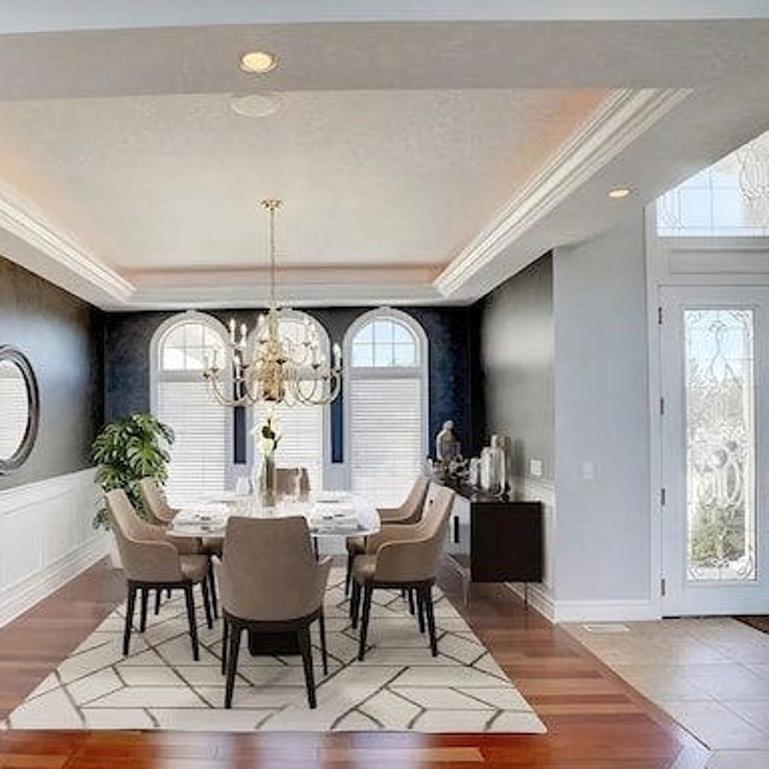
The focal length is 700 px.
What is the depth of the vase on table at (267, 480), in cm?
504.3
